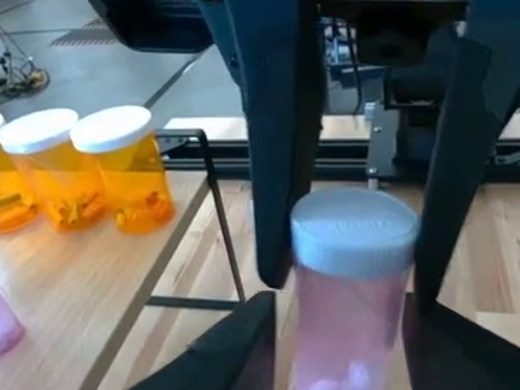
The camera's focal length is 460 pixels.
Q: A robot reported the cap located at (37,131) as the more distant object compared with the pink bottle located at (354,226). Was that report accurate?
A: yes
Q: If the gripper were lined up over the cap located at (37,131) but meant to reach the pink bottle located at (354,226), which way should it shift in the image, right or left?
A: right
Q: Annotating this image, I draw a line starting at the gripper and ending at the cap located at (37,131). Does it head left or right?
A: left
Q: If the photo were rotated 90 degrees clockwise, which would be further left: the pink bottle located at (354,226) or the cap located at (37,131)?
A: the pink bottle
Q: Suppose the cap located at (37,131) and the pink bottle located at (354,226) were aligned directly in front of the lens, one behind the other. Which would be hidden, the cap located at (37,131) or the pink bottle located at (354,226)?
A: the cap
